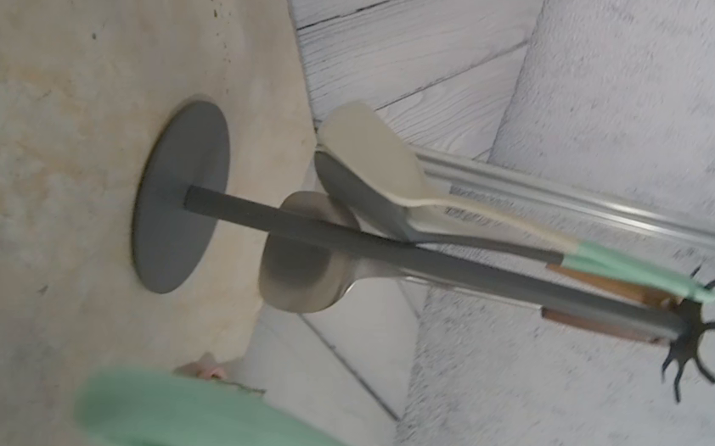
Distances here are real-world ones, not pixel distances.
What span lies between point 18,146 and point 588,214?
2.249 feet

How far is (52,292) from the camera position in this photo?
337 mm

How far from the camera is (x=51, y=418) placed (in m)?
0.372

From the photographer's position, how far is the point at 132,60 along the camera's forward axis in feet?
1.128

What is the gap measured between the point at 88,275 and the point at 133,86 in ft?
0.357

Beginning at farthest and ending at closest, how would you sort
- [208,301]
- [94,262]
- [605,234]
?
[605,234], [208,301], [94,262]

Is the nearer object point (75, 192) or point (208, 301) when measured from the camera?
point (75, 192)

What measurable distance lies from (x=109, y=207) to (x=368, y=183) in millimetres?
160

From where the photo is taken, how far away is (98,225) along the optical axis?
362 millimetres

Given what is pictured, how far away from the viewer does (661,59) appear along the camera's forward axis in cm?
52.5

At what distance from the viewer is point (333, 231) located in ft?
1.343

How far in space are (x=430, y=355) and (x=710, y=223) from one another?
0.427 meters

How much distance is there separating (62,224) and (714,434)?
78.9 centimetres

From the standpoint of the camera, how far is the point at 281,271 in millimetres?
483

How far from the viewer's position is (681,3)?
1.517 feet

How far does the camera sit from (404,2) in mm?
562

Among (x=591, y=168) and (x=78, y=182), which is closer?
(x=78, y=182)

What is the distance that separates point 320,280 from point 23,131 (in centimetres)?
23.6

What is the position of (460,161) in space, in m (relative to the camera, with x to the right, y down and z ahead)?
(0.150, -0.080, 0.780)

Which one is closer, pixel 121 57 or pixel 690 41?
pixel 121 57

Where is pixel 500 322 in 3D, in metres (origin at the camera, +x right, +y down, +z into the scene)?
(0.204, 0.129, 0.779)

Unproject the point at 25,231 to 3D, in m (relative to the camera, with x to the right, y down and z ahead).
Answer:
(-0.156, 0.002, 0.299)

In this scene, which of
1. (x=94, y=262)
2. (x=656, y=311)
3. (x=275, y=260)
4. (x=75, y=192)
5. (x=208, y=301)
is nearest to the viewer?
(x=75, y=192)
